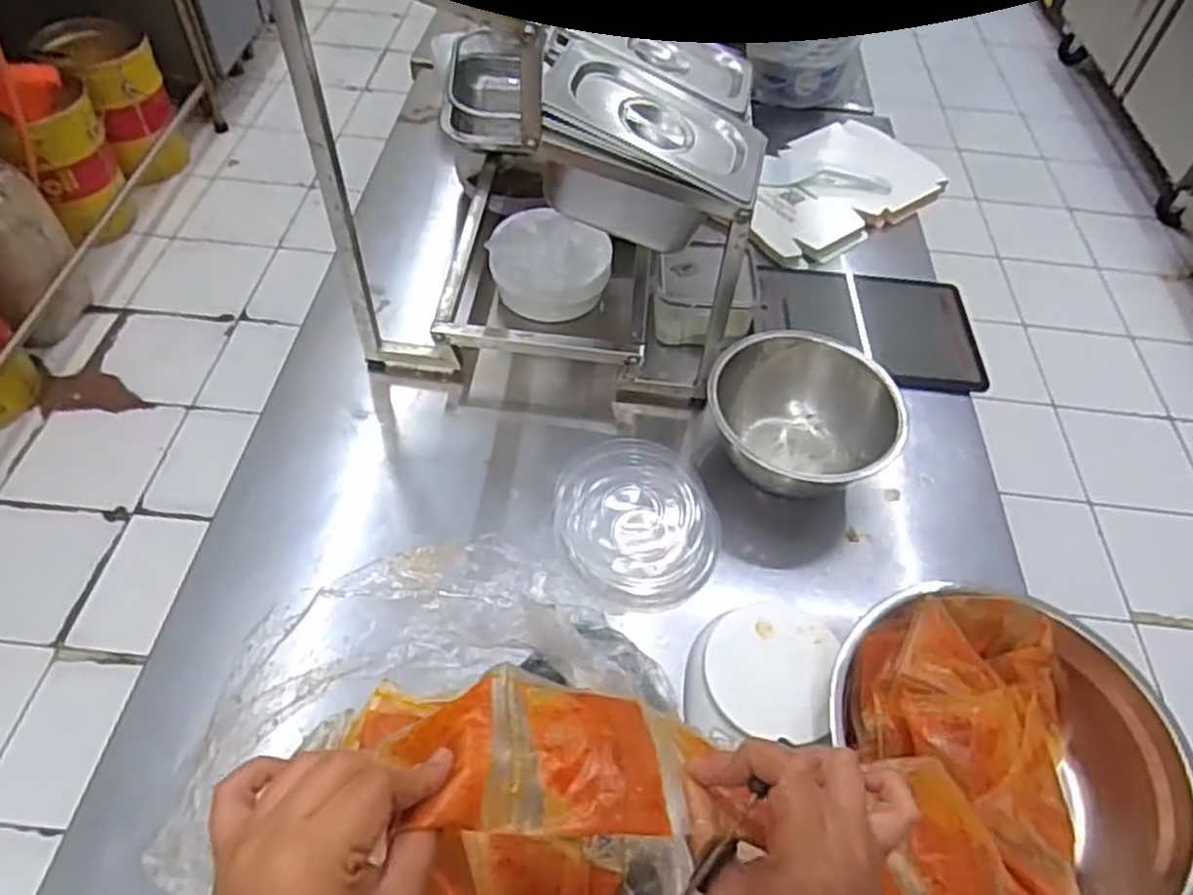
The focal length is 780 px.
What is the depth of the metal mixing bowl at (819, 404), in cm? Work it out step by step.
Edge pixels: (710, 412), (907, 412)
Real size ≈ 18.3 cm
Apparent size = 907 − 710 = 197 px
Depth = focal length × real size ÷ apparent size = 780 × 18.3 ÷ 197 = 72.5 cm
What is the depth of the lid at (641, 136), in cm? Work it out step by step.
Edge pixels: (544, 77), (758, 183)
Real size ≈ 19.2 cm
Apparent size = √((758 − 544)² + (183 − 77)²) = 239 px
Depth = focal length × real size ÷ apparent size = 780 × 19.2 ÷ 239 = 62.7 cm
